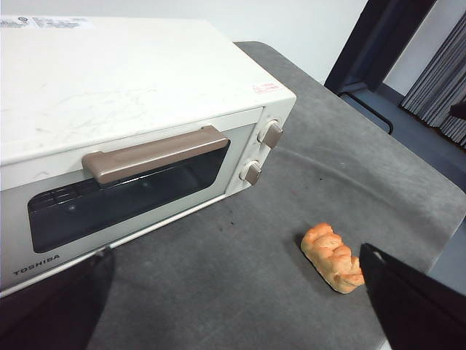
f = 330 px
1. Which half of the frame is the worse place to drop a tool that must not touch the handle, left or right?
Left
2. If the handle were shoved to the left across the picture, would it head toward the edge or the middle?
The edge
